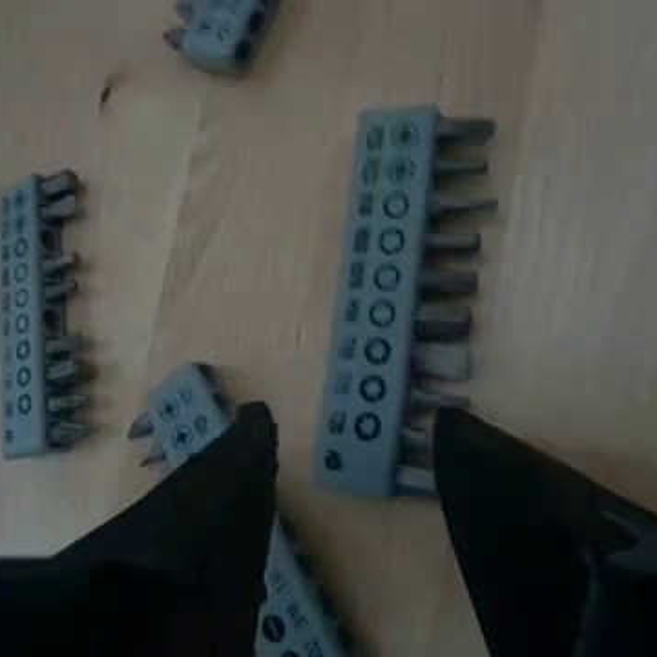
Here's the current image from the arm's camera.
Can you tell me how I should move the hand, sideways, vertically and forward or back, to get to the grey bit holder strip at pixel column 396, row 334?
Right by 1.1 cm, up by 1.3 cm and forward by 2.0 cm
